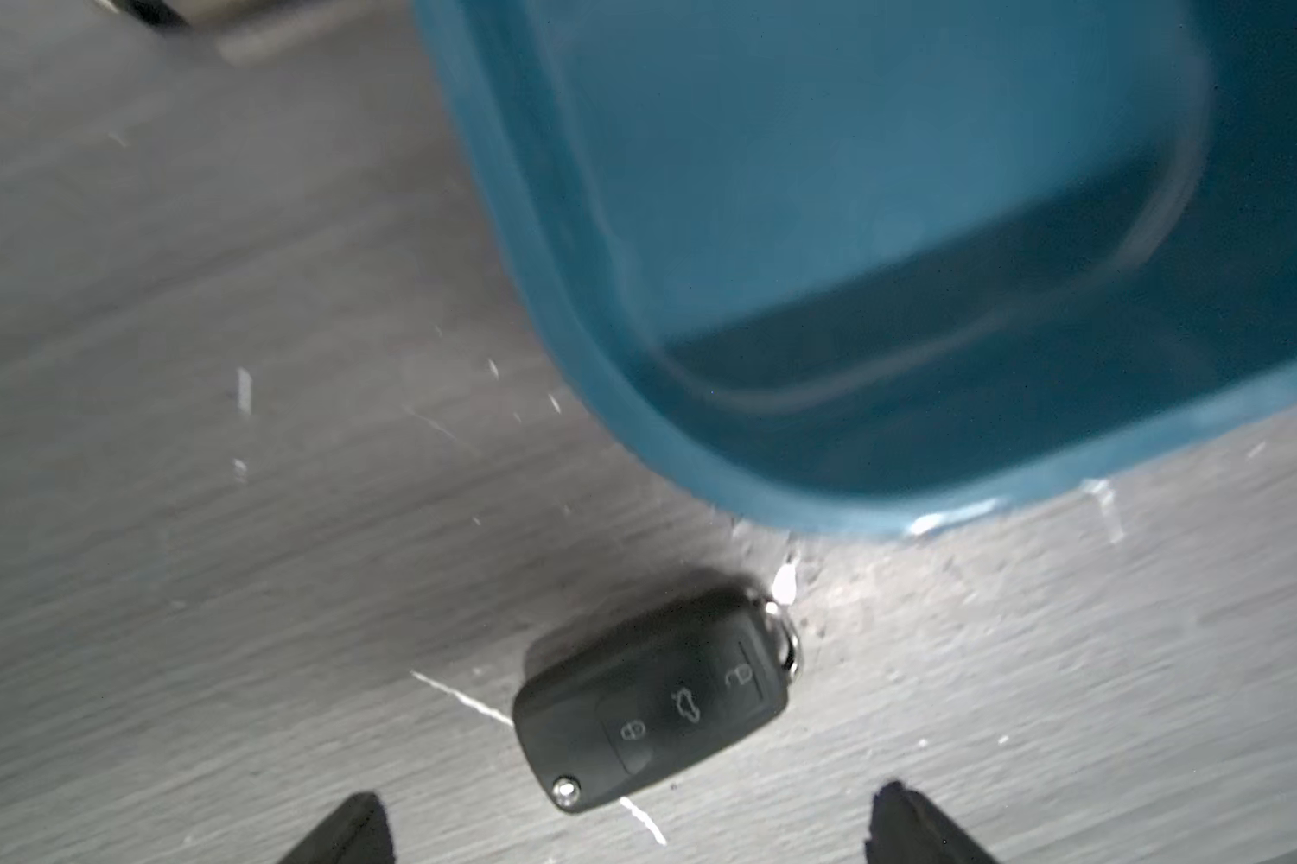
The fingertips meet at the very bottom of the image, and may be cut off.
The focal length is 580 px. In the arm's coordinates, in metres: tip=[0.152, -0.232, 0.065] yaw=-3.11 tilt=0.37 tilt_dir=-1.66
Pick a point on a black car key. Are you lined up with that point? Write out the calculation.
Black car key: pixel (686, 678)
Where the gripper would land: (613, 721)
Error right in the picture ≈ 0.017 m
Error up in the picture ≈ 0.009 m
Picture right, in the arm's axes = (cos(yaw), sin(yaw)) = (cos(-3.11), sin(-3.11)) = (-1.000, -0.032)
Picture up, in the arm's axes = (-sin(yaw), cos(yaw)) = (0.032, -1.000)
Move = error right × picture right + error up × picture up = 0.017 × (-1.000, -0.032) + 0.009 × (0.032, -1.000) = (-0.017, -0.010) m
Target = tip + move = (0.152, -0.232) + (-0.017, -0.010) = (0.135, -0.242) m
Length of the move = √((-0.017)² + (-0.010)²) = 0.01972 m
Lined up (within 0.02 m)? 0.01972 < 0.02, so yes
